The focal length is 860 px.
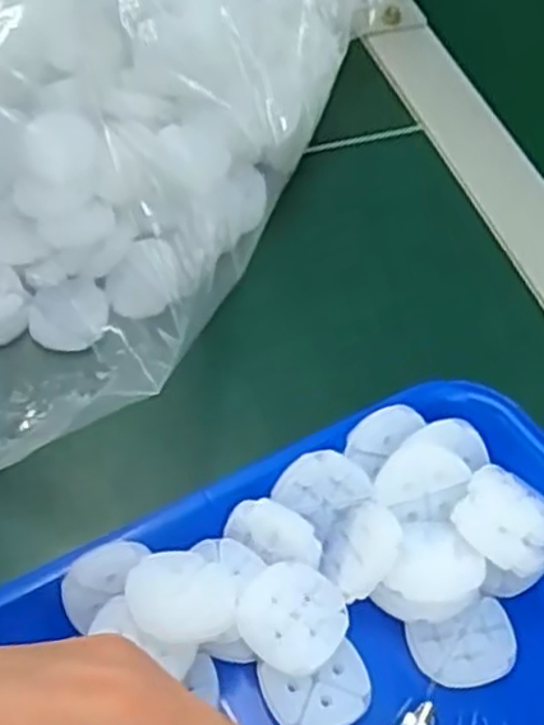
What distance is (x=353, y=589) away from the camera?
0.28 meters

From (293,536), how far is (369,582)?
0.097ft

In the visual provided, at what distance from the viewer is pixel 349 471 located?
307 millimetres

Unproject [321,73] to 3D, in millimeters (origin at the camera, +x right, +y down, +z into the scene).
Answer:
(20, -132, 447)

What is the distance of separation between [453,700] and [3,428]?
0.20 meters

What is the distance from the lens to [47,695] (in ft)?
0.57

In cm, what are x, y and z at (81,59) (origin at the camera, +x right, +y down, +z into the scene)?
(-9.0, -13.6, 42.3)

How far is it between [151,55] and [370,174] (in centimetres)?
12.2

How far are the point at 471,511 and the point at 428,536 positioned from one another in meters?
0.02

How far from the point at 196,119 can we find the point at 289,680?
0.26 meters

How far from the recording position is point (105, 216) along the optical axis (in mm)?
389

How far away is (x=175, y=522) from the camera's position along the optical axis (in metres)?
0.29

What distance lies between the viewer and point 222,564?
0.28 meters

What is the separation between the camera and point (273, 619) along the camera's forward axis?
0.889 feet

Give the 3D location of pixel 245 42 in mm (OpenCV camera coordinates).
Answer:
(-14, -137, 417)

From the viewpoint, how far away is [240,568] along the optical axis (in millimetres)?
288

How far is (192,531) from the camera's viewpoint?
0.29m
